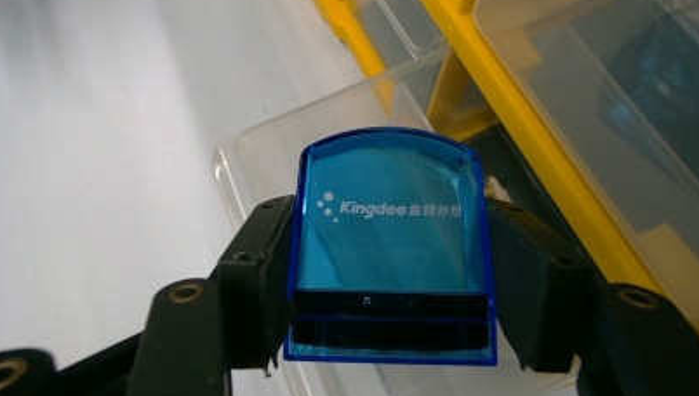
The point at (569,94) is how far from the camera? ~4.2in.
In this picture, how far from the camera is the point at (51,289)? ~8.9in.
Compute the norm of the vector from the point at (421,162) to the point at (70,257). ~9.6in.
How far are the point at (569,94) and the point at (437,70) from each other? ~2.5in.
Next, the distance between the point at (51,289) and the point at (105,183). ~2.8in.
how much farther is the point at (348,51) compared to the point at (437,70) ~4.7in.
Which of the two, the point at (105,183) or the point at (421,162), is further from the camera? The point at (105,183).
